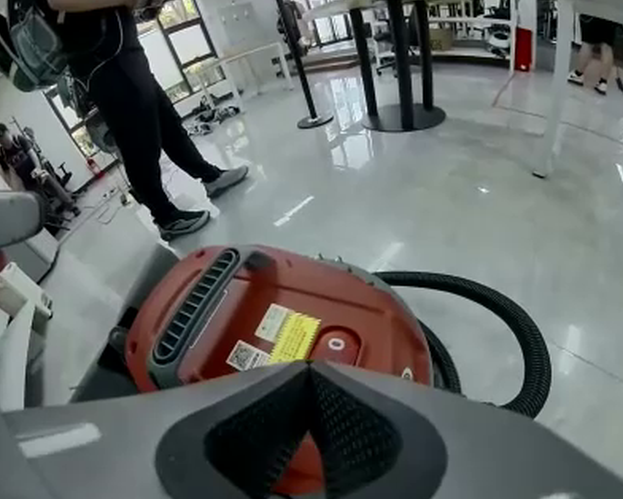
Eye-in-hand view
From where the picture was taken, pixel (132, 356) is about 18 centimetres away.
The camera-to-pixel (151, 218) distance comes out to 141 centimetres.
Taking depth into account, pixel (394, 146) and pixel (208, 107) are 456 centimetres apart.
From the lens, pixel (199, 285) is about 17 centimetres away.
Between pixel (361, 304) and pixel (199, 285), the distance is 13 centimetres.
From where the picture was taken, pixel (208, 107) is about 420 centimetres away.
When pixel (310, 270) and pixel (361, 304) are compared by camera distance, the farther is pixel (310, 270).
